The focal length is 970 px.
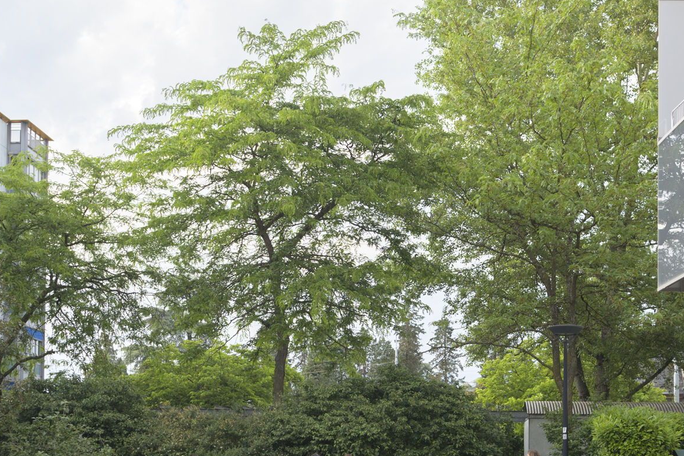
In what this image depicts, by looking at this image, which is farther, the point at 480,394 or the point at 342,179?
the point at 480,394

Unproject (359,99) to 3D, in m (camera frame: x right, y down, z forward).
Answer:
(0.47, -3.41, 25.79)

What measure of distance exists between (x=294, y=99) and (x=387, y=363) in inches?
279

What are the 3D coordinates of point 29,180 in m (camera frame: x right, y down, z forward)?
(-8.43, -1.28, 26.63)

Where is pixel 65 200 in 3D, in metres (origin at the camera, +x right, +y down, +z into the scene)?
(-7.65, -0.76, 27.31)

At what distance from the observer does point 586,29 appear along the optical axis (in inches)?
1138

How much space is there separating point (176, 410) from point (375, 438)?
471cm

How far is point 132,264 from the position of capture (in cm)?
2675

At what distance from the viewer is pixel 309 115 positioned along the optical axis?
2376 centimetres

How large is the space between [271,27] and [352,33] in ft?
7.07

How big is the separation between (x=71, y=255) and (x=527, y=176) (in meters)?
11.9

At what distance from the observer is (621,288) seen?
84.8ft

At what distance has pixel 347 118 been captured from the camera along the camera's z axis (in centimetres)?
2484

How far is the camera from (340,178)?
78.1 ft

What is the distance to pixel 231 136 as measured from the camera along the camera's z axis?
2341 centimetres

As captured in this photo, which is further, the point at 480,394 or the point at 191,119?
the point at 480,394

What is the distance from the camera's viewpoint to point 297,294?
2390 cm

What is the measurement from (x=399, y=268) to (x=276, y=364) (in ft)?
14.2

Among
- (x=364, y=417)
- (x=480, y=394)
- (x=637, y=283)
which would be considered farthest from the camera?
(x=480, y=394)

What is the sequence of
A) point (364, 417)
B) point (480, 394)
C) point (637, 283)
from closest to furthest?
1. point (364, 417)
2. point (637, 283)
3. point (480, 394)

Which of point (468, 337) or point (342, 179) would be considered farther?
point (468, 337)

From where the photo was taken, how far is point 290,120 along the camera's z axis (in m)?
23.7

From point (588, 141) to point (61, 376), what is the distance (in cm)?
1386
